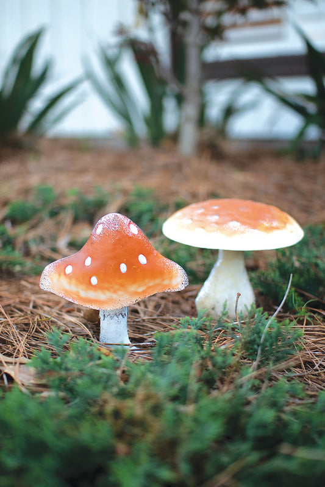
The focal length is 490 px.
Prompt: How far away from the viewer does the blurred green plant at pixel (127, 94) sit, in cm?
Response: Around 175 centimetres

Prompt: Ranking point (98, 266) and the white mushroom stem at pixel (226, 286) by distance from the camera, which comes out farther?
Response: The white mushroom stem at pixel (226, 286)

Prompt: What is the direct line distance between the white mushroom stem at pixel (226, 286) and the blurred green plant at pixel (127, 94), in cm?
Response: Around 118 centimetres

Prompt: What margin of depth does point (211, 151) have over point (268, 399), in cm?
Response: Around 116 centimetres

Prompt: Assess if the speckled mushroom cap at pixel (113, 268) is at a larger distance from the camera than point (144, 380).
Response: Yes

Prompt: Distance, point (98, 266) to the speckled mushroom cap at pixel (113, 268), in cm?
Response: Around 2 centimetres

